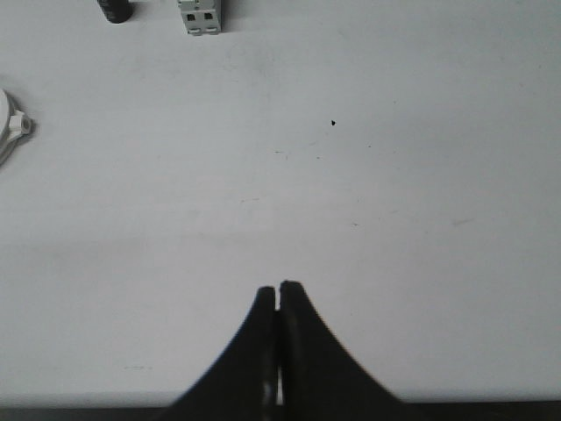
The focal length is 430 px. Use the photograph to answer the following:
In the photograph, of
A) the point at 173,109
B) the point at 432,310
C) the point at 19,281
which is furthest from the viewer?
the point at 173,109

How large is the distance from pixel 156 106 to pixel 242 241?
166 millimetres

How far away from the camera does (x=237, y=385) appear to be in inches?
2.75

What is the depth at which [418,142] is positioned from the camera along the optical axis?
14.93 inches

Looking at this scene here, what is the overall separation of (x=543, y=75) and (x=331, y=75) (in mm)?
193

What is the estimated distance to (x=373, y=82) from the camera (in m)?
0.411

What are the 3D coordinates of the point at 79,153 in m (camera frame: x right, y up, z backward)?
(-0.182, 0.042, -0.398)

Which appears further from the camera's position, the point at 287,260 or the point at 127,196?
the point at 127,196

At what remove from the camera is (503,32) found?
1.402 ft

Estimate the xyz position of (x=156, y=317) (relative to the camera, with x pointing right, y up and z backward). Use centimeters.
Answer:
(-9.2, -8.8, -32.8)

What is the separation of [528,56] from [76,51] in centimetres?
45.0

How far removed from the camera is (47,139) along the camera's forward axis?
1.339ft

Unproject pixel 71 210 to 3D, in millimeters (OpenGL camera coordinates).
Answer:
(-177, -9, -373)

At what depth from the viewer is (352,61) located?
424mm

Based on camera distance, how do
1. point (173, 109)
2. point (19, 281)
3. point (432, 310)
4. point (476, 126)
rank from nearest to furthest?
point (432, 310) → point (19, 281) → point (476, 126) → point (173, 109)

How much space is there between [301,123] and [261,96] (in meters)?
0.050

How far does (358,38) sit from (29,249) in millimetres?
360

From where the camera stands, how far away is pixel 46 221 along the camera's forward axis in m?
0.370

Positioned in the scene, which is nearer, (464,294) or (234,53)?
(464,294)

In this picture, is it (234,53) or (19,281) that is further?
(234,53)

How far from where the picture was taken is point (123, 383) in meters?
0.309

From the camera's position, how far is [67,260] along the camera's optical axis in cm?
35.3

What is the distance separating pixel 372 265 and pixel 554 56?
0.905 ft
